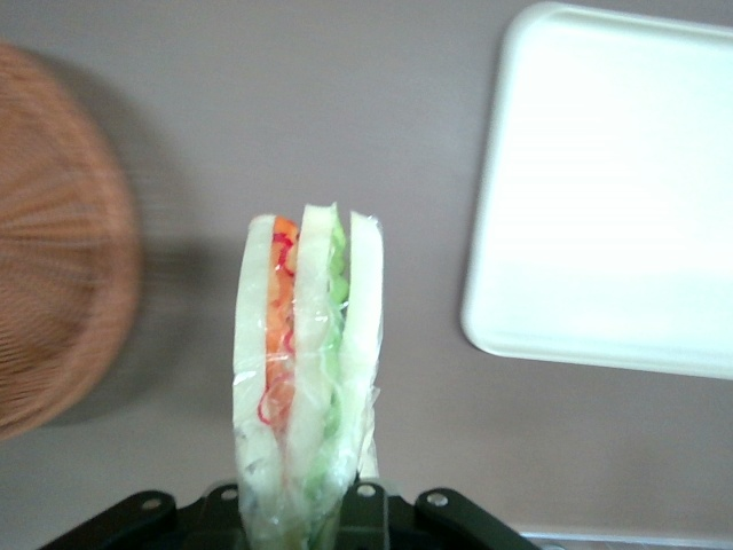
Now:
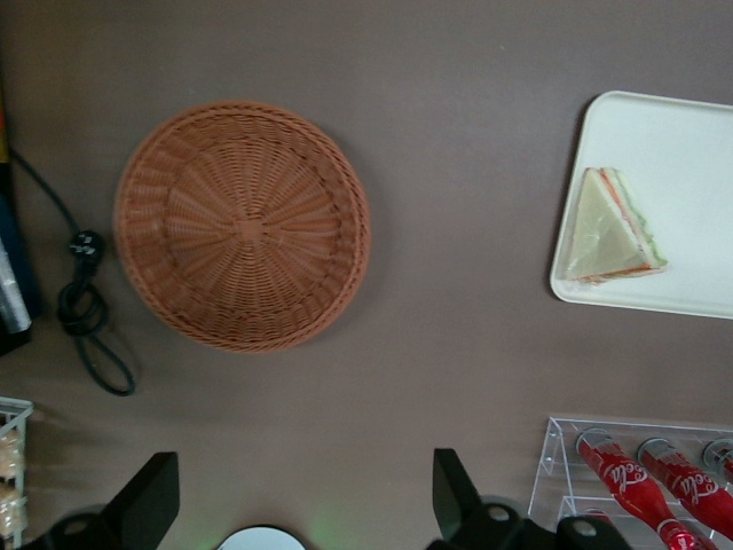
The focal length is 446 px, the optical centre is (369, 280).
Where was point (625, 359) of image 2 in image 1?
[597, 444]
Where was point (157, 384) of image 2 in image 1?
out of view
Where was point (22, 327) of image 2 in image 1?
out of view
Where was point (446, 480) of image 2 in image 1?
on the gripper
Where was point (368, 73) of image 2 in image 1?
out of view
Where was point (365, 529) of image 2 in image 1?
out of view
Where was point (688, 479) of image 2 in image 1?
out of view
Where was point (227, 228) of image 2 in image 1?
out of view
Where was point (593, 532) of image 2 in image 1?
on the gripper
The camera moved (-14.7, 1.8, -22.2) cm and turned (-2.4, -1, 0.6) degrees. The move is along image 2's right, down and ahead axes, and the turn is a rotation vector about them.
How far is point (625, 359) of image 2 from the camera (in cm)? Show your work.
Same point in image 1: (597, 444)
Lens distortion: small
Without the rotation = (597, 444) rotated by (2.4, 1, -0.6) degrees = (605, 422)
Disparity in y = 422 - 359 = 63 px
Pixels from centre = 422 - 280 = 142 px
Depth = (focal length * move down - pixels from centre * move ahead) / disparity = (446 * 1.8 - 142 * (-22.2)) / 63 = (802.8 - (-3152.4)) / 63 = 3955.2 / 63 = 62.8 cm
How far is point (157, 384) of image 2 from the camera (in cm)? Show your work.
Same point in image 1: out of view, so can't triangulate
Depth ~ 61.3 cm
